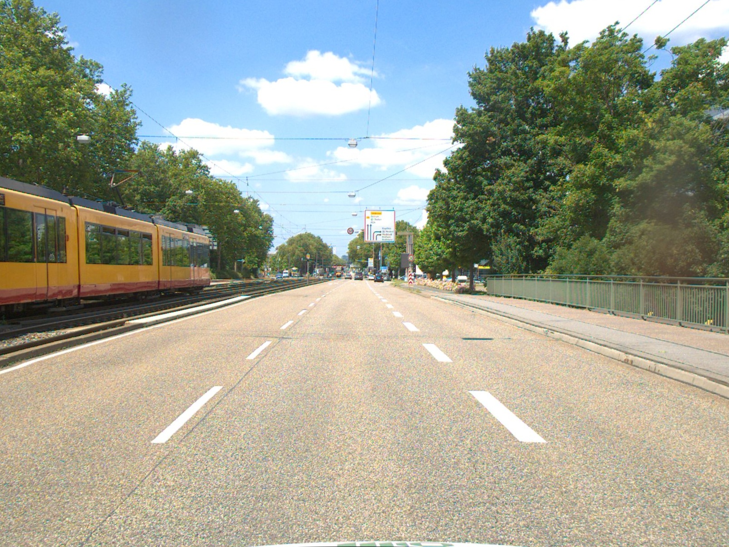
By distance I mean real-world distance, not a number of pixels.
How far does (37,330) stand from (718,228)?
86.9 ft

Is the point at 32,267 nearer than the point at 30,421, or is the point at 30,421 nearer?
the point at 30,421

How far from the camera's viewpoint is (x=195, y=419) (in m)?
7.48

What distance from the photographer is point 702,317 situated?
17.7m

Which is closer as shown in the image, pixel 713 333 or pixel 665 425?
pixel 665 425

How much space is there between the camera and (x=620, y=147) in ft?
122

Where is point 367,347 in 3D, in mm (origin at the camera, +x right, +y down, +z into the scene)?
(45, 1398, 14570)

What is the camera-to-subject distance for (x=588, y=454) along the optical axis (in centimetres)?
634

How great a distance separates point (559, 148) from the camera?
41.6 meters

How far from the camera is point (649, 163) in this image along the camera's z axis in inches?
1315

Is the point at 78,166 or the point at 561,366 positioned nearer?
the point at 561,366

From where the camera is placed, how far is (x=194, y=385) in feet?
31.6

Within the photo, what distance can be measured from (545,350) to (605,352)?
1.11m

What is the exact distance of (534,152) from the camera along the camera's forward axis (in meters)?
44.3

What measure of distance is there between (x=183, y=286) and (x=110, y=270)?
11315mm

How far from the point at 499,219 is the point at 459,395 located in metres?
35.3

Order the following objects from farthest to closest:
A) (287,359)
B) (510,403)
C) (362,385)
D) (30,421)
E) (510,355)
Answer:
(510,355), (287,359), (362,385), (510,403), (30,421)

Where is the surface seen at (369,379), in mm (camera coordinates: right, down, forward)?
(66, 1411, 10228)

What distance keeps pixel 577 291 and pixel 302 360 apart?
17.5 m

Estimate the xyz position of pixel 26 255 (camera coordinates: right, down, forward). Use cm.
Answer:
(-910, -45, 1968)

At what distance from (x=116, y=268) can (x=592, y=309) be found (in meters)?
17.4

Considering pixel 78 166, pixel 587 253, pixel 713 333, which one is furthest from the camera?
pixel 78 166

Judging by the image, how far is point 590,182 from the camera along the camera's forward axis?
36437 millimetres
